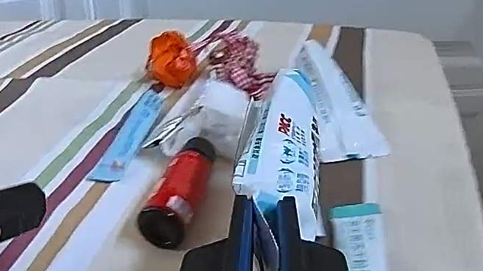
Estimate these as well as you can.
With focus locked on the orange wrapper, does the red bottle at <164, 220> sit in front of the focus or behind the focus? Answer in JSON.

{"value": "in front of the focus"}

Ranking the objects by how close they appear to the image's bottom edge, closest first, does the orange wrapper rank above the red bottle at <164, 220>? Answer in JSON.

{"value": "no"}

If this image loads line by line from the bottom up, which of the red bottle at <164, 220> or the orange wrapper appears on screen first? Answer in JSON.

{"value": "the red bottle"}

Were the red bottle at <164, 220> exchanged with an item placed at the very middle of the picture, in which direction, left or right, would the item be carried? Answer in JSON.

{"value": "left"}

